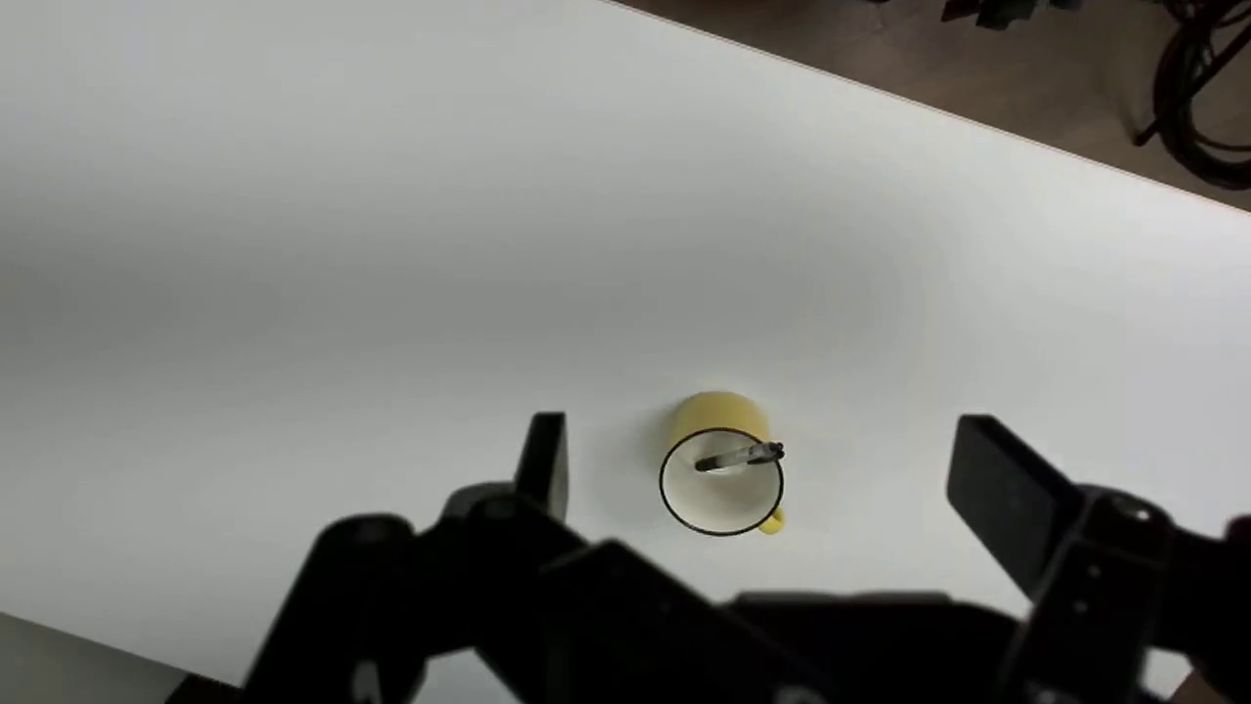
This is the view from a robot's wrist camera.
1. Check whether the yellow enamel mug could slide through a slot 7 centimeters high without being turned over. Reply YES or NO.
NO.
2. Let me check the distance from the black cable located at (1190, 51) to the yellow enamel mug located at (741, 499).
117.5 centimeters.
